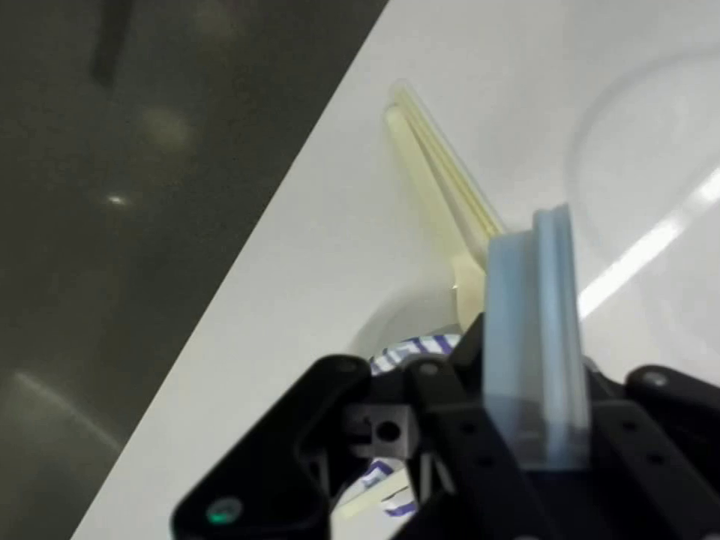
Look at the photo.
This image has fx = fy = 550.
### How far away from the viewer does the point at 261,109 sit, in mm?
Looking through the camera, the point at 261,109 is about 1142mm away.

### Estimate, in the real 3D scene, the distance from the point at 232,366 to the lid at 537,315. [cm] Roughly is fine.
The Euclidean distance from the point at 232,366 to the lid at 537,315 measures 30cm.

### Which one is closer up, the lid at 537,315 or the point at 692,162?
Between the lid at 537,315 and the point at 692,162, the lens is nearest to the lid at 537,315.

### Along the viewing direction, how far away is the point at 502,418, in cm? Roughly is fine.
The point at 502,418 sits 10cm from the camera.

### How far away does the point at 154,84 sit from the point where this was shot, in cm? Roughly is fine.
Relative to the camera, the point at 154,84 sits at a depth of 119cm.

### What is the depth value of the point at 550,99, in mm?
The distance between the lens and the point at 550,99 is 255mm.

